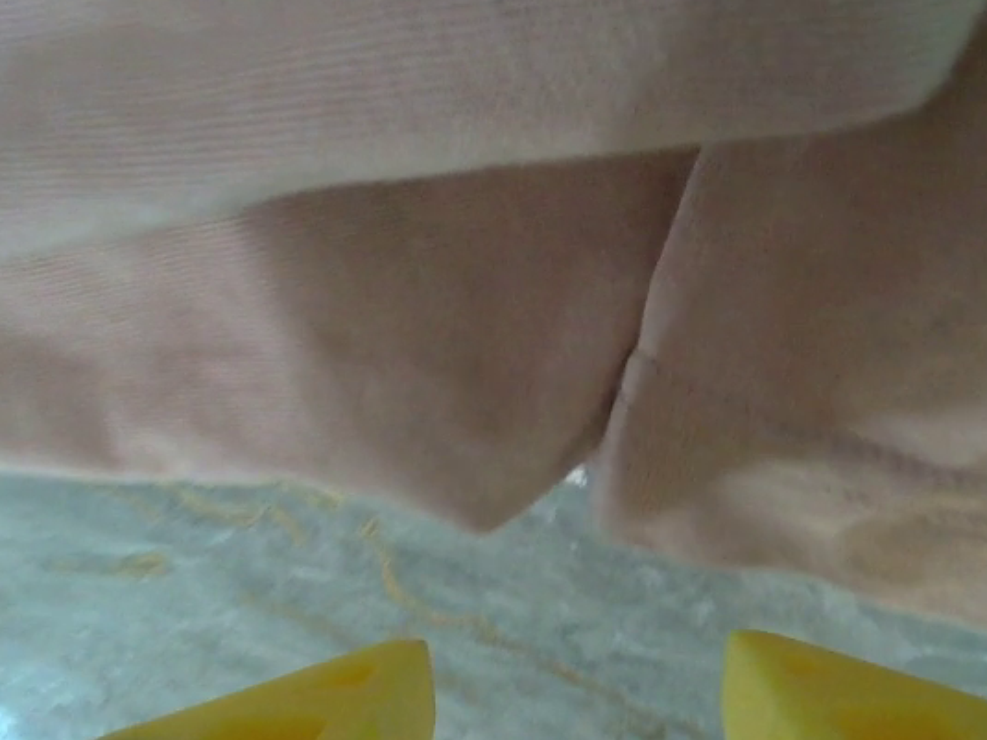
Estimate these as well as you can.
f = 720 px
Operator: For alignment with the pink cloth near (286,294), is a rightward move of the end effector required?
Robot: Nope.
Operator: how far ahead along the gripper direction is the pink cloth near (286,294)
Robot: Around 16 millimeters.
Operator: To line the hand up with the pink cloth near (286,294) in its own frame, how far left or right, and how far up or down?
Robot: 36 millimeters left, 46 millimeters up.
